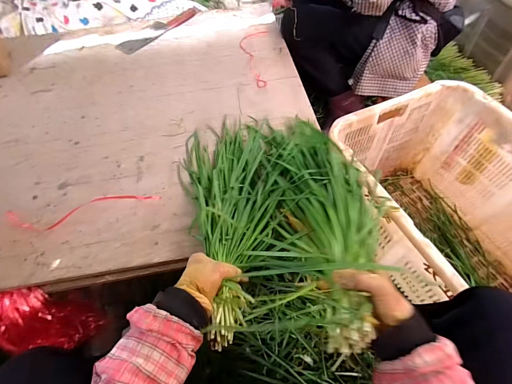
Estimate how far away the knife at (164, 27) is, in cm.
93.8
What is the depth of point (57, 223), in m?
0.548
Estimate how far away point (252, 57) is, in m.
0.820
